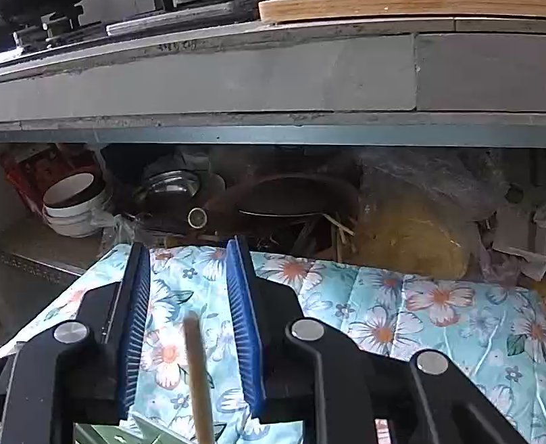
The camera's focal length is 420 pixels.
the surface at (x=255, y=139) depth: 420 millimetres
camera-to-surface at (x=400, y=38) distance: 275 millimetres
z offset the surface at (x=346, y=324) from the surface at (x=77, y=393): 322 millimetres
more remote of the surface at (x=298, y=111) and the surface at (x=64, y=303): the surface at (x=64, y=303)
